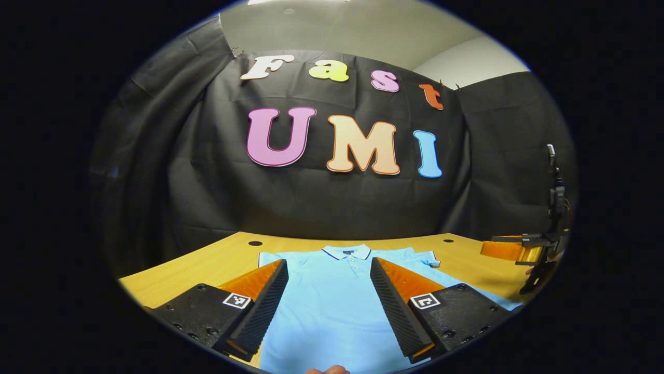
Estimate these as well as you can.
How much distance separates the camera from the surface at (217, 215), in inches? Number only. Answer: 24.3
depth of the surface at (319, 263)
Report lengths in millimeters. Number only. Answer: 431
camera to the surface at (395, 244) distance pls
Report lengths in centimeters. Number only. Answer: 61.9
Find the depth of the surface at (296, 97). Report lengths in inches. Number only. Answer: 26.5
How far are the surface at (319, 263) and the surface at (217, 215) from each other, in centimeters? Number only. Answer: 52.7
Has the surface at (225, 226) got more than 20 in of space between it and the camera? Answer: yes
